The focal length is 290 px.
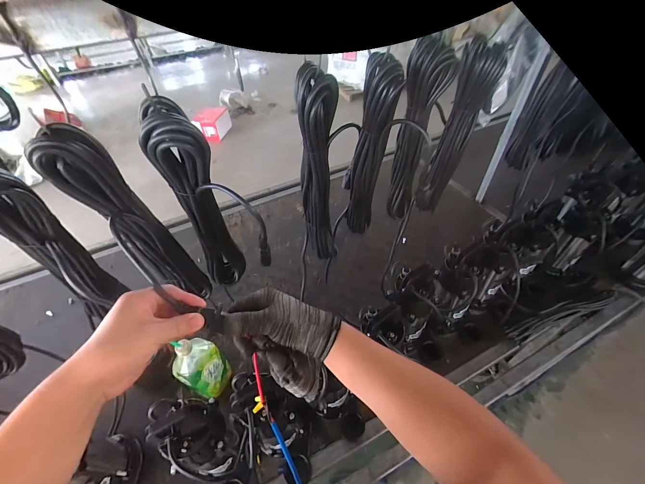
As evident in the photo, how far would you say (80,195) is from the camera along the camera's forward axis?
1.098 ft

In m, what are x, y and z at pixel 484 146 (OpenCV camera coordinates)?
(0.649, -0.381, 1.162)

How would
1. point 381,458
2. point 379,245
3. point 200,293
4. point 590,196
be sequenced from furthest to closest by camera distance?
point 379,245
point 590,196
point 381,458
point 200,293

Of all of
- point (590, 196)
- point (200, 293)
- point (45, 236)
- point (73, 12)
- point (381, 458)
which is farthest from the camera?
point (590, 196)

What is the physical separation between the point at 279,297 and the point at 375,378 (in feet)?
0.530

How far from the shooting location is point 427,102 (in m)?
0.503

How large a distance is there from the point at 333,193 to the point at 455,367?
0.789 m

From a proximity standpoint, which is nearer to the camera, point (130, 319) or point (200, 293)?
point (130, 319)

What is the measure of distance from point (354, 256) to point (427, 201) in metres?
0.414

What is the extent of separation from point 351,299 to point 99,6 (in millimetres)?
841

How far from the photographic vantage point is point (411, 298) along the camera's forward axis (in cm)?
63.1

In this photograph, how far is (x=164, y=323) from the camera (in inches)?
13.04

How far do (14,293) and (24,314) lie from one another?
0.131 meters

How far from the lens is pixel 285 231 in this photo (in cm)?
118.0

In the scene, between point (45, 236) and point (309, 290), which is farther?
point (309, 290)

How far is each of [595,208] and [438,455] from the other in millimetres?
852

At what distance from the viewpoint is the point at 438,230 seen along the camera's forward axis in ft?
3.634

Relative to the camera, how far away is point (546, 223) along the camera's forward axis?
76.6cm

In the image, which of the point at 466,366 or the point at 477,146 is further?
the point at 477,146

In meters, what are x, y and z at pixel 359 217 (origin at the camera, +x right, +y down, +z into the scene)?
(0.080, -0.054, 0.633)

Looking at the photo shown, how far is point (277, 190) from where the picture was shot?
4.377ft

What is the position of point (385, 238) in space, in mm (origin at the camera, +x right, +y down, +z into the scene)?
(247, -12, 1139)

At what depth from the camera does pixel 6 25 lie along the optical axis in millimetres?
274
